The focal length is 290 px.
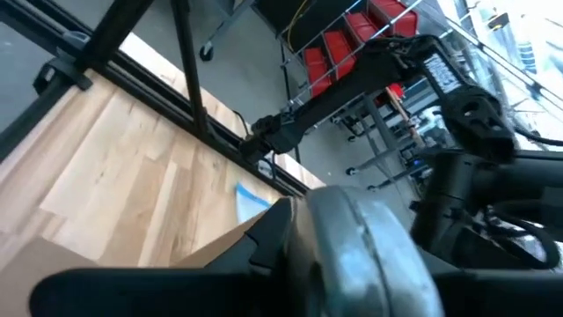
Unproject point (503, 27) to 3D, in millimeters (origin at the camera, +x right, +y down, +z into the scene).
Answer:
(3184, -1912, 4071)

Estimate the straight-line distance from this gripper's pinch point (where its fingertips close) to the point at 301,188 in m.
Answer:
0.748

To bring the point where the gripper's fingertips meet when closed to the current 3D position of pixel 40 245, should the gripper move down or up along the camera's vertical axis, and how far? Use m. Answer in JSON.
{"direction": "down", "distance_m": 0.075}

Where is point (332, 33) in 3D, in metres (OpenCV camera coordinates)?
(0.616, -1.565, 3.491)

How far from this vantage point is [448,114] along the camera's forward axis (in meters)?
0.332

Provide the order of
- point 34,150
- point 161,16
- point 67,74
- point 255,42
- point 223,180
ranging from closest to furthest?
point 34,150 → point 67,74 → point 223,180 → point 161,16 → point 255,42

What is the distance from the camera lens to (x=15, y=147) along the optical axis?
34.3 cm

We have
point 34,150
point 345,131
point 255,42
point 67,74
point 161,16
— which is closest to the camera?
point 34,150

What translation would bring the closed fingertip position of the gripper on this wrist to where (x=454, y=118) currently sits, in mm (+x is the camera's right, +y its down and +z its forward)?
(184, -66, 212)

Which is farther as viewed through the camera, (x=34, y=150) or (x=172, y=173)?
(x=172, y=173)

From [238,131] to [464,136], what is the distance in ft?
1.816

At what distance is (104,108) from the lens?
1.547ft

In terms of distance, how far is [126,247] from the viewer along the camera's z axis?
38.3 centimetres

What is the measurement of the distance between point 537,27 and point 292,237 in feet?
17.562

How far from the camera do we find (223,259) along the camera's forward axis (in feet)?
0.200

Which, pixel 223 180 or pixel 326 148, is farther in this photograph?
pixel 326 148

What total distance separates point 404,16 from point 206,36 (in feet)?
5.901

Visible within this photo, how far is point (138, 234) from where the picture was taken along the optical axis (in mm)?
405

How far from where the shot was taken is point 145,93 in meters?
0.541

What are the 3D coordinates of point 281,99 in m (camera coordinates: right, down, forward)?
(-0.021, -0.678, 3.204)

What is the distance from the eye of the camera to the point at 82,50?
0.468 meters

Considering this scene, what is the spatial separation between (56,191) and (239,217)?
31.6 cm

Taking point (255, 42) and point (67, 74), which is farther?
point (255, 42)

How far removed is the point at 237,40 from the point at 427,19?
6.370 feet

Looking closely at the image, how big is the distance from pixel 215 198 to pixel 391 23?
2677 mm

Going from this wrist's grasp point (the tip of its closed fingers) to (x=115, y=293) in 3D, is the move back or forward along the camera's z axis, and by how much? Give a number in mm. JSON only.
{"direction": "back", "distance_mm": 74}

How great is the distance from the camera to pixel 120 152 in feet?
1.486
